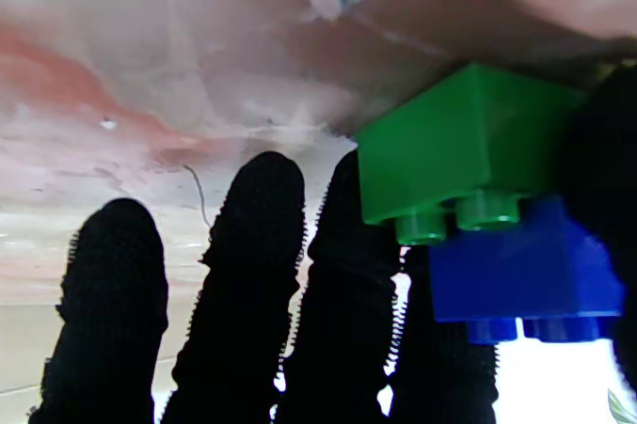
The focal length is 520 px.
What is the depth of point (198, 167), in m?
0.120
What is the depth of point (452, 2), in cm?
6.7
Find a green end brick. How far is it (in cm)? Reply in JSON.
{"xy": [455, 154], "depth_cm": 7.8}
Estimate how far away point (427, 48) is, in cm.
7.7
